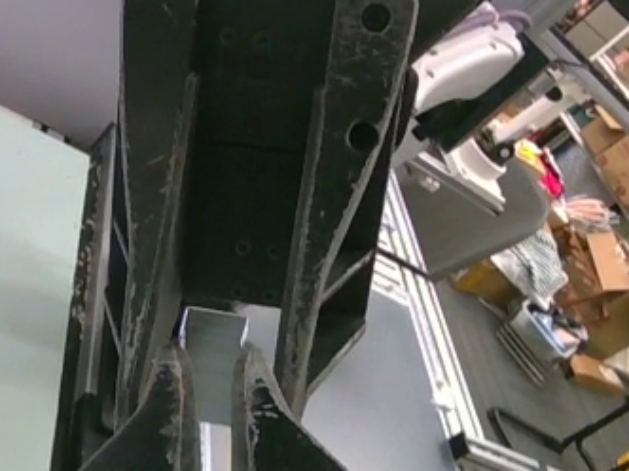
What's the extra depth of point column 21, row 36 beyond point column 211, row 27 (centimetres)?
around 60.5 cm
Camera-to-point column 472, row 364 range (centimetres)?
around 325.9 cm
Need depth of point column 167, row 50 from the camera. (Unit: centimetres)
around 19.9 cm
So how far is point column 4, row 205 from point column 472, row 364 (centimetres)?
around 283.2 cm
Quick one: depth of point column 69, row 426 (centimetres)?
around 57.5 cm
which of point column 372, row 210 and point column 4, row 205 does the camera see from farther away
point column 4, row 205
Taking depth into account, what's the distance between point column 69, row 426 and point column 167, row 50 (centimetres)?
around 45.4 cm
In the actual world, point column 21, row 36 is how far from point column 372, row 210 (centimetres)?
around 72.3 cm
